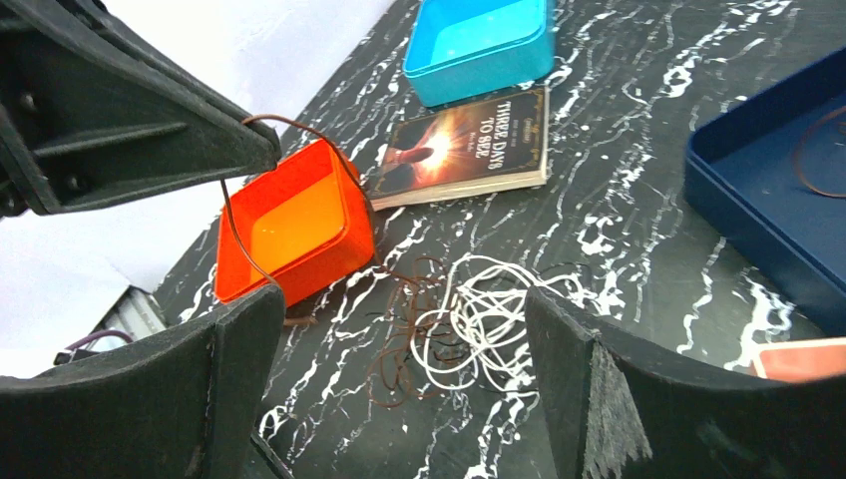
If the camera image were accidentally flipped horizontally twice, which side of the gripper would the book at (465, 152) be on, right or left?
Right.
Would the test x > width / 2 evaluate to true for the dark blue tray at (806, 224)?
Yes.
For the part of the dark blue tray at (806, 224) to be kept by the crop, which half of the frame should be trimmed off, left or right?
Left.
